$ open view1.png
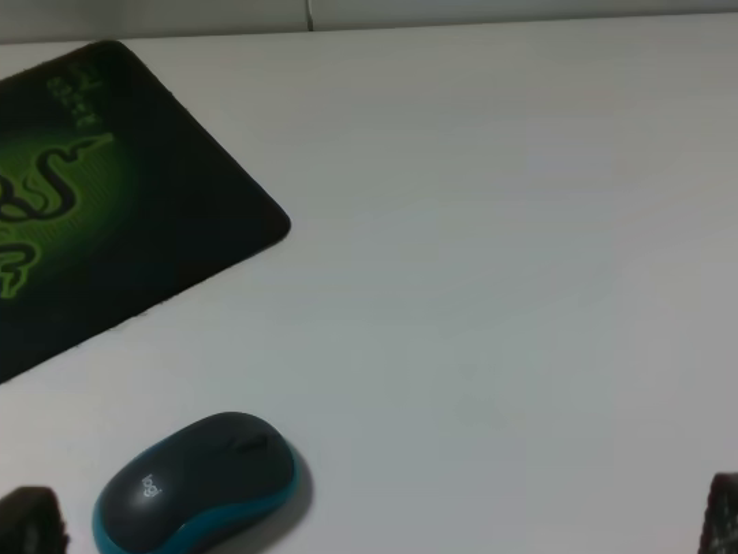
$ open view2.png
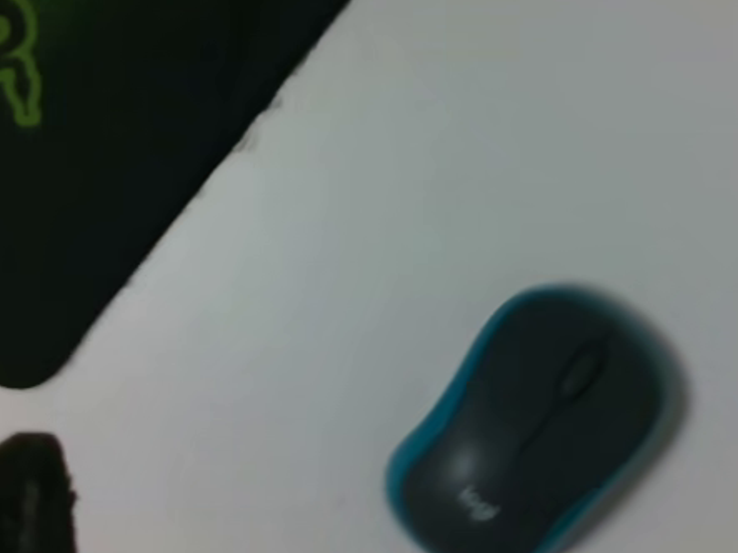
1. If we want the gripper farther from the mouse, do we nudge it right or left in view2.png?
left
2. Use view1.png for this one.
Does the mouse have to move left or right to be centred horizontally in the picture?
right
